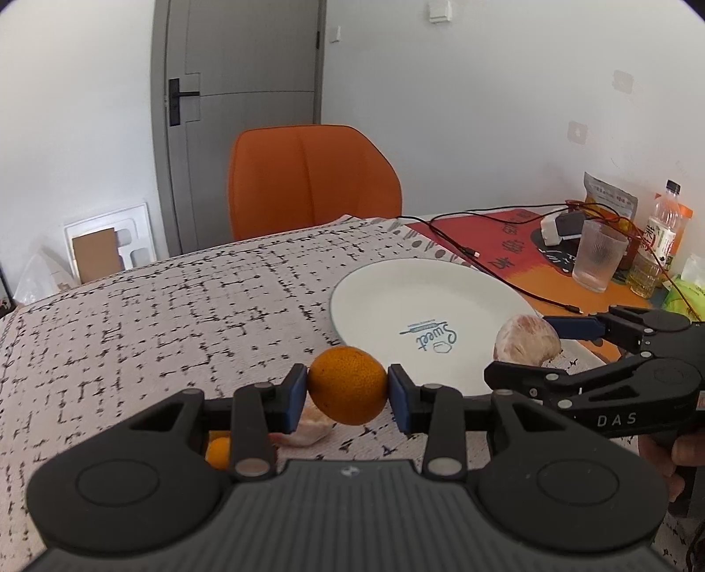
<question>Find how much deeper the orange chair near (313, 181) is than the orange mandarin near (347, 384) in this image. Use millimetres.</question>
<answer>~663 millimetres</answer>
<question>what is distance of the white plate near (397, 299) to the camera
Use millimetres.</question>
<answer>~345 millimetres</answer>
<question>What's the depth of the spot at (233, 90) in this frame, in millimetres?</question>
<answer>~1285 millimetres</answer>
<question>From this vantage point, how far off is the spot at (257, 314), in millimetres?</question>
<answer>~326 millimetres</answer>
